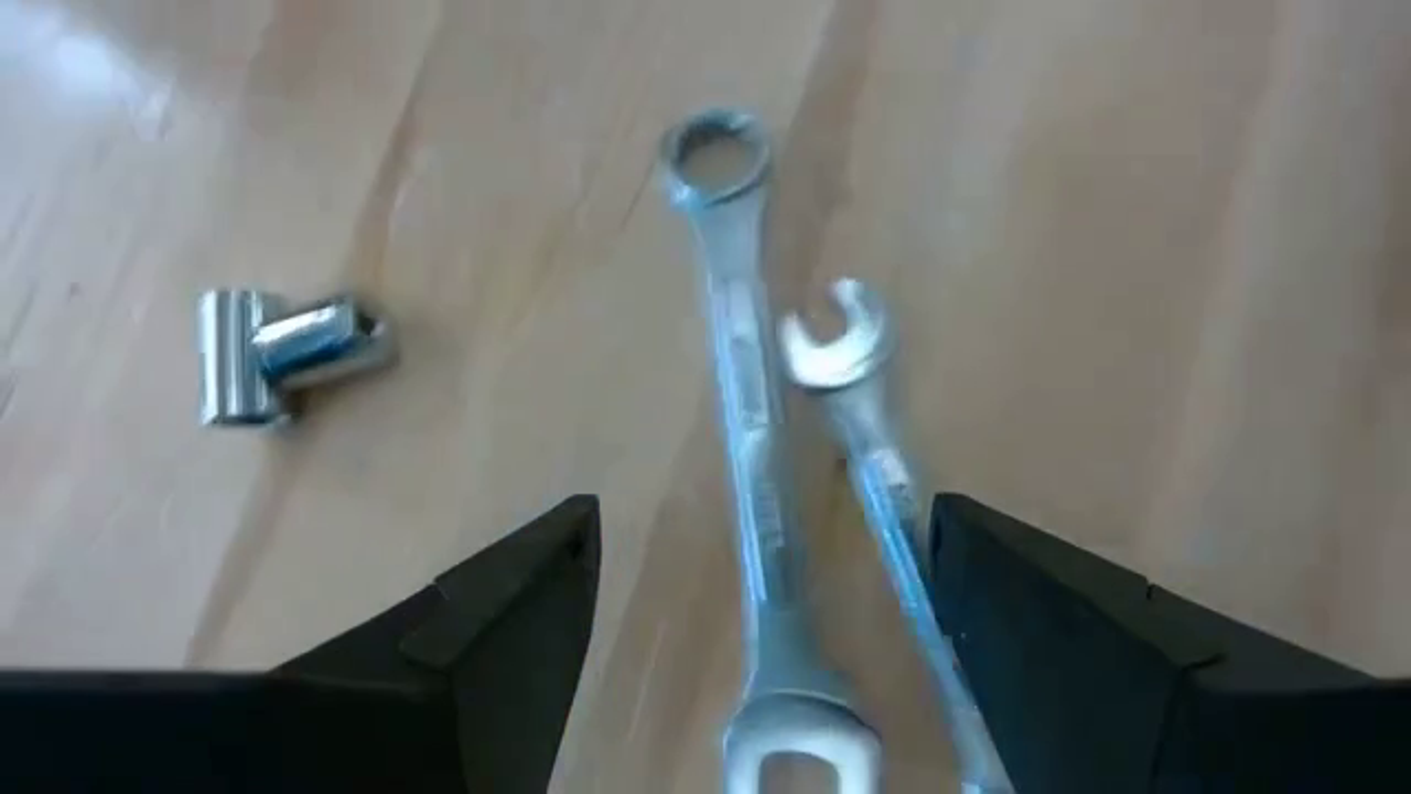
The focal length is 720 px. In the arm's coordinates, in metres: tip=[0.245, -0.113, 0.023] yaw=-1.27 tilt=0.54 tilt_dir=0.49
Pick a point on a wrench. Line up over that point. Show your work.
Wrench: pixel (796, 717)
Spot straight below the gripper: (780, 528)
Gap right in the image ≈ 0.002 m
Gap up in the image ≈ -0.034 m
Image right, in the arm's axes = (cos(yaw), sin(yaw)) = (cos(-1.27), sin(-1.27)) = (0.296, -0.955)
Image up, in the arm's axes = (-sin(yaw), cos(yaw)) = (0.955, 0.296)
Move = gap right × image right + gap up × image up = 0.002 × (0.296, -0.955) + (-0.034) × (0.955, 0.296) = (-0.032, -0.012) m
Goal = tip + move = (0.245, -0.113) + (-0.032, -0.012) = (0.213, -0.125) m
Distance to move = √((-0.032)² + (-0.012)²) = 0.034 m
Lined up to begin with (within 0.02 m)? 0.034 ≥ 0.02, so no
